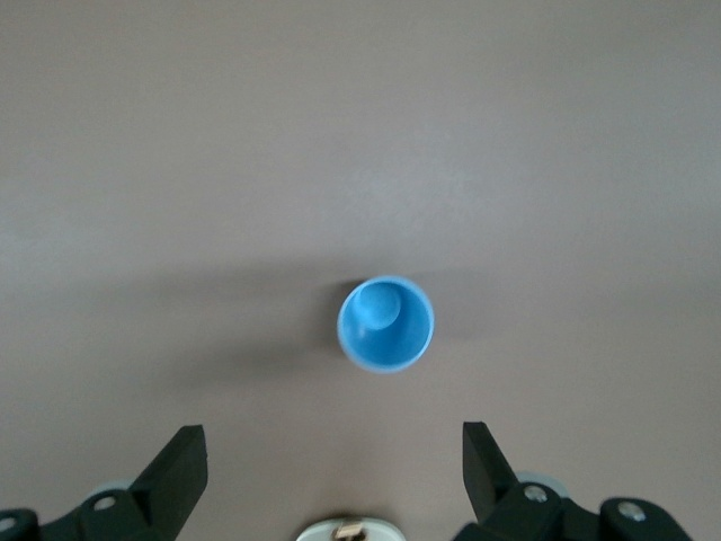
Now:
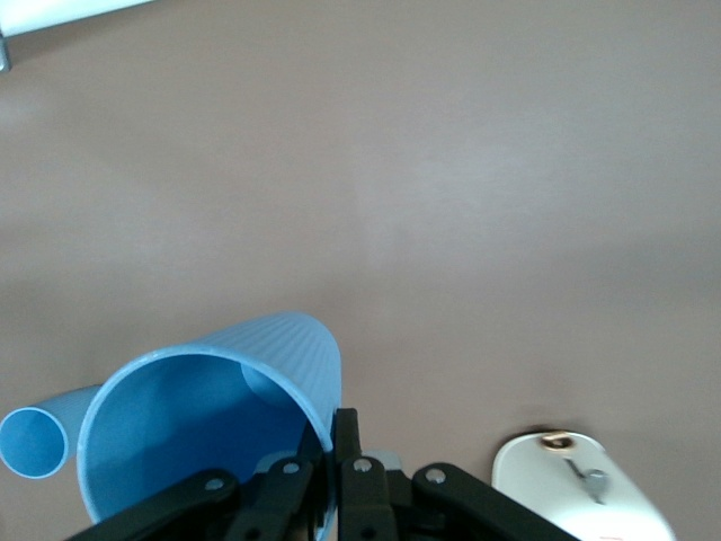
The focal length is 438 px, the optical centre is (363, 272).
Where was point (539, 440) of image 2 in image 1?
[332, 534]
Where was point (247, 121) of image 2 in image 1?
[20, 148]
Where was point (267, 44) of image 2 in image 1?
[50, 61]
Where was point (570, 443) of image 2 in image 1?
[362, 538]
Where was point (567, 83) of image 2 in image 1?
[389, 149]
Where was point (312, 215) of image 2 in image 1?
[96, 266]
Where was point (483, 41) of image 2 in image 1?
[302, 92]
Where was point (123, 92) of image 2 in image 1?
out of view
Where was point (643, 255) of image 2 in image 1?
[458, 338]
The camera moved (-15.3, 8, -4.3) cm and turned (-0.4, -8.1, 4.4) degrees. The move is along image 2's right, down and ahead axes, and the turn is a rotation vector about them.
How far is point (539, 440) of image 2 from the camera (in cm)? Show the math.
Same point in image 1: (332, 534)
Lens distortion: small
Without the rotation = (332, 534) rotated by (0.4, 8.1, -4.4) degrees = (414, 530)
Parallax in x = 414 - 539 = -125 px
Pixels from centre = 414 - 363 = 51 px
Depth = (focal length × move right - pixels from centre × move ahead) / parallax = (438 × (-15.3) - 51 × (-4.3)) / (-125) = (-6701.4 - (-219.3)) / (-125) = -6482.1 / (-125) = 51.9 cm
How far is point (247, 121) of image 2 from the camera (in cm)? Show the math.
Same point in image 1: (20, 148)
Lens distortion: small
Without the rotation = (20, 148) rotated by (0.4, 8.1, -4.4) degrees = (102, 178)
Parallax in x = 102 - 247 = -145 px
Pixels from centre = 102 - 363 = -261 px
Depth = (focal length × move right - pixels from centre × move ahead) / parallax = (438 × (-15.3) - (-261) × (-4.3)) / (-145) = (-6701.4 - 1122.3) / (-145) = -7823.7 / (-145) = 54.0 cm
